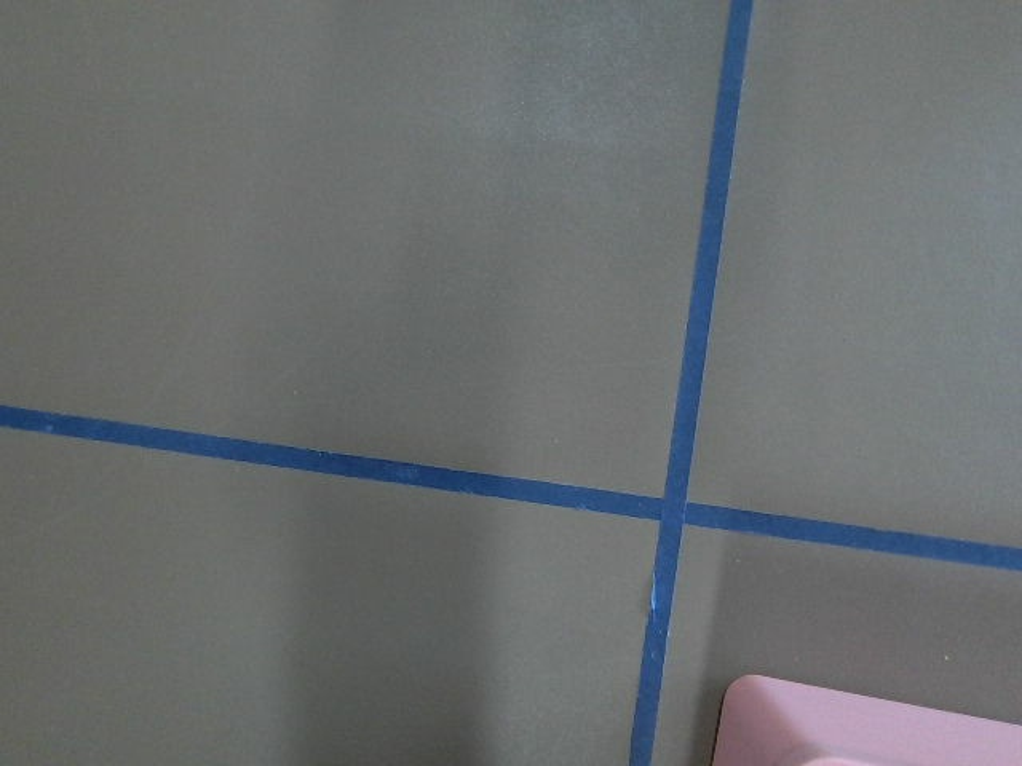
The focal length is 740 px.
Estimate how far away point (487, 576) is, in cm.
33.1
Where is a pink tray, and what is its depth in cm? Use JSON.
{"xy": [775, 722], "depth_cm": 26.6}
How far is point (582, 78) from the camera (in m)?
0.337
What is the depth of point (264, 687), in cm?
33.3
